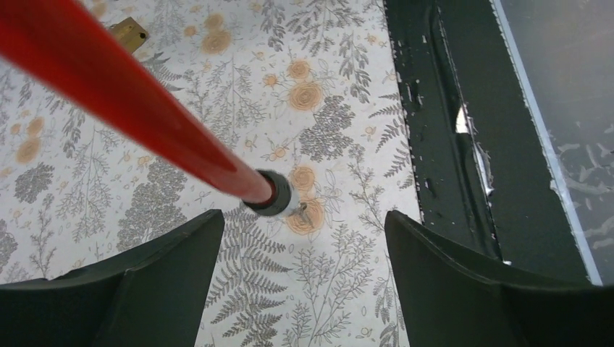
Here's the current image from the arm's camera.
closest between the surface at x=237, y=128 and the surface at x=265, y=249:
The surface at x=265, y=249
